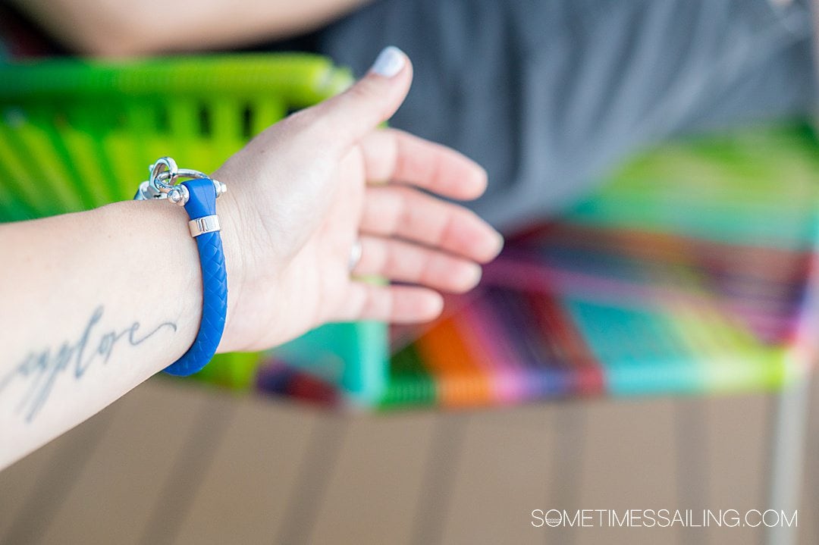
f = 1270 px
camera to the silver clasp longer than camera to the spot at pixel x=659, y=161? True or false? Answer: False.
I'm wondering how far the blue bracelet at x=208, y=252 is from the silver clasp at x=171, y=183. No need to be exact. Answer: 28 mm.
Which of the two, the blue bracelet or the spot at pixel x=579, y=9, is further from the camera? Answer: The spot at pixel x=579, y=9.
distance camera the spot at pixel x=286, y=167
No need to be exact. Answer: 442 mm.
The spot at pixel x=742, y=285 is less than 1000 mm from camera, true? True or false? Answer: True.
